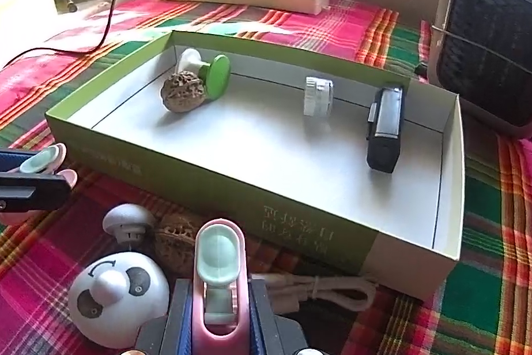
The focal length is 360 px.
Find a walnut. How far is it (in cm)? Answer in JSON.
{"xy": [184, 90], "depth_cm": 23.5}
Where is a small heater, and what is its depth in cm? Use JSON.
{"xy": [479, 36], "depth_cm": 19.1}
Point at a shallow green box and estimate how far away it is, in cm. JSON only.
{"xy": [245, 159], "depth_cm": 21.4}
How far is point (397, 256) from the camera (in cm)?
13.1
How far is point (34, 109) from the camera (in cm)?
28.6
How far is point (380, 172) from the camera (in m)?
0.198
